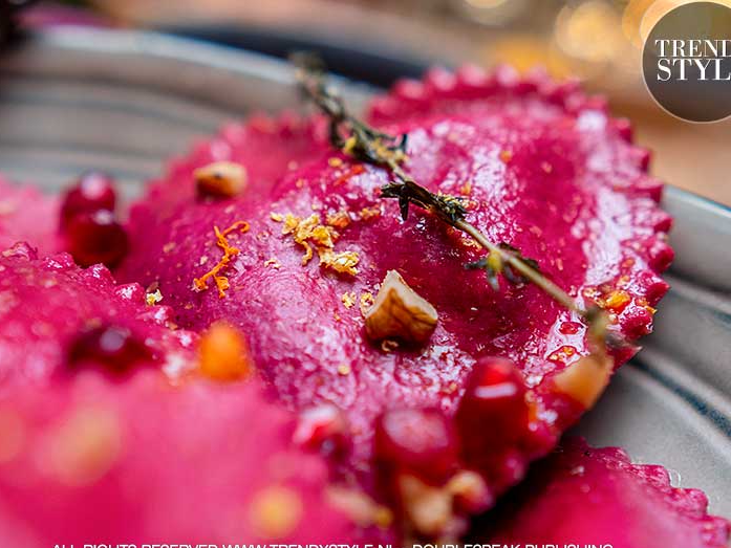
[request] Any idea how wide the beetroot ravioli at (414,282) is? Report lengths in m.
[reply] approx. 0.061 metres
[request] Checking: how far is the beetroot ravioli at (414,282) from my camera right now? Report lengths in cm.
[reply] approx. 10.7 centimetres
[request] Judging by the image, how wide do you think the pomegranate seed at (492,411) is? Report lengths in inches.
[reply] approx. 0.3 inches
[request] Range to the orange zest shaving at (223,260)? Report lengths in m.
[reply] approx. 0.108 metres
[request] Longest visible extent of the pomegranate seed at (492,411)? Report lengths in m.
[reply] approx. 0.011 metres
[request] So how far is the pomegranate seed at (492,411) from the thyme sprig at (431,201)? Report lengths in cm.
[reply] approx. 2.6 centimetres
